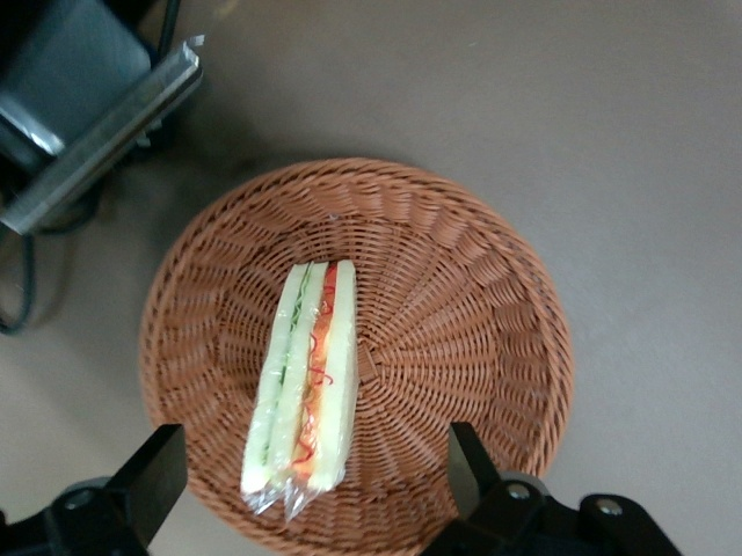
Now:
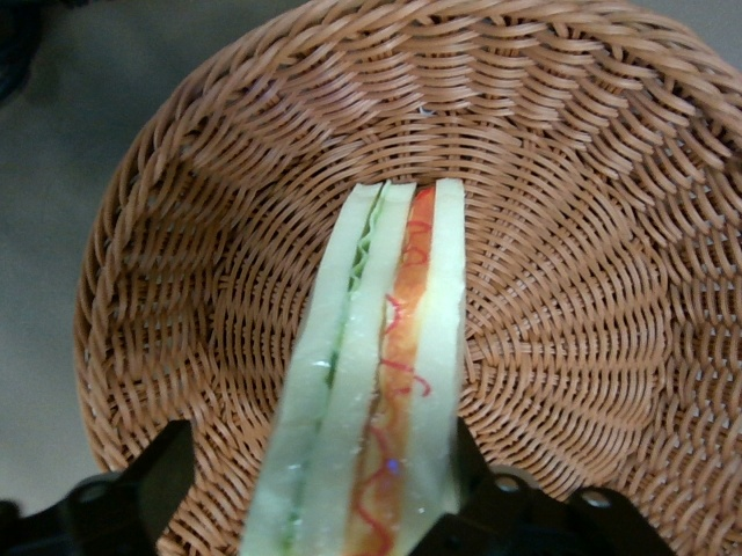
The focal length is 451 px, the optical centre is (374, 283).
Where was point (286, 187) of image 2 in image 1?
[256, 265]
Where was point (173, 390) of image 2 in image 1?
[197, 392]
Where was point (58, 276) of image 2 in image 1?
[121, 326]
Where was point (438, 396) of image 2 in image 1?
[336, 385]
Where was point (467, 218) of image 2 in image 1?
[365, 277]
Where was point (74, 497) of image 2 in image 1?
on the gripper
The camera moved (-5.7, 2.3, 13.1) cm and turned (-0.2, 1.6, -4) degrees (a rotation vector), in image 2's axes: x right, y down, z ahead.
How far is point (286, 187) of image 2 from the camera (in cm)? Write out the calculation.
In image 1: (256, 265)
Lens distortion: small
Corrected for the turn = (256, 265) rotated by (0.2, -1.6, 4) degrees = (244, 255)
Parallax in y = 255 − 187 = 68 px
Pixels from centre = 255 − 283 = -28 px
Depth = (focal length × move down − pixels from centre × move ahead) / parallax = (451 × 2.3 − (-28) × 13.1) / 68 = (1037.3 − (-366.8)) / 68 = 1404.1 / 68 = 20.6 cm
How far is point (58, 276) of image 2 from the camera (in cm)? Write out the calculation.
In image 1: (121, 326)
Lens distortion: small
Corrected for the turn = (121, 326) rotated by (0.2, -1.6, 4) degrees = (102, 307)
Parallax in x = 102 − 58 = 44 px
Pixels from centre = 102 − 374 = -272 px
Depth = (focal length × move right − pixels from centre × move ahead) / parallax = (451 × (-5.7) − (-272) × 13.1) / 44 = (-2570.7 − (-3563.2)) / 44 = 992.5 / 44 = 22.6 cm
